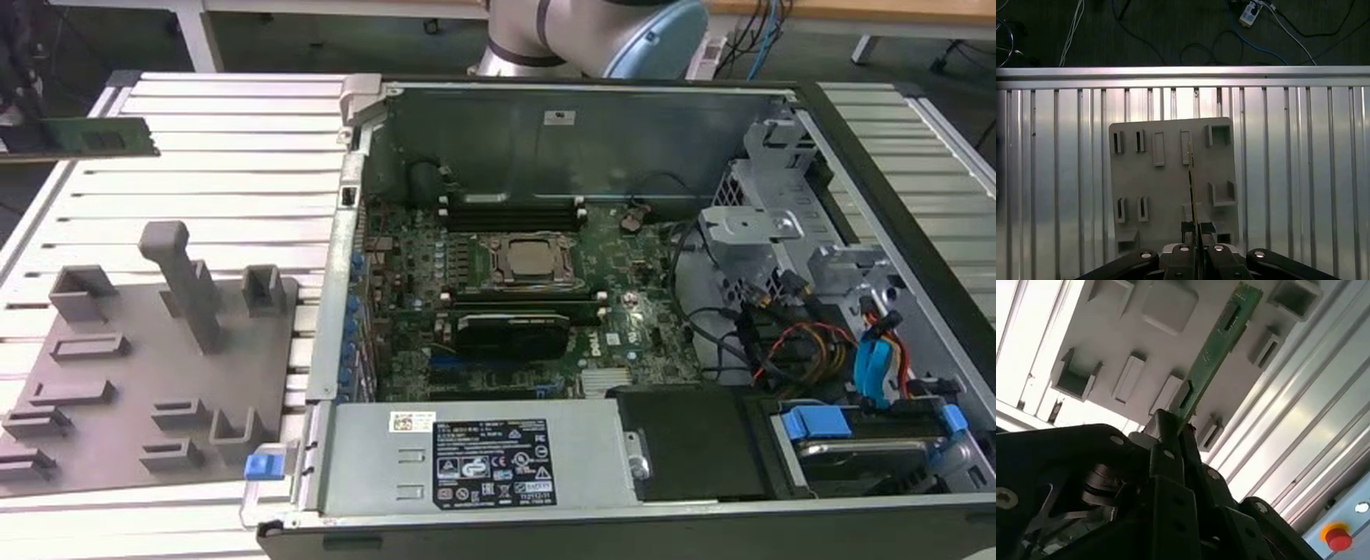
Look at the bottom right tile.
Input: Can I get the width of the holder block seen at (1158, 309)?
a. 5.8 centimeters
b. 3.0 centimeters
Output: b
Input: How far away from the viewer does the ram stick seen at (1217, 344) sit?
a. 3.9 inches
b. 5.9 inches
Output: b
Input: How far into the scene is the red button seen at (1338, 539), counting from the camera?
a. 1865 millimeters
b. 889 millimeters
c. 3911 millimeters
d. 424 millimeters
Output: d
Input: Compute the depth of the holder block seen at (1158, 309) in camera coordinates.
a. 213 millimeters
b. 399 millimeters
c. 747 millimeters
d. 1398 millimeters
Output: a
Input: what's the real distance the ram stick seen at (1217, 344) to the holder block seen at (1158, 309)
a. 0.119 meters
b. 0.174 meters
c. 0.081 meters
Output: c
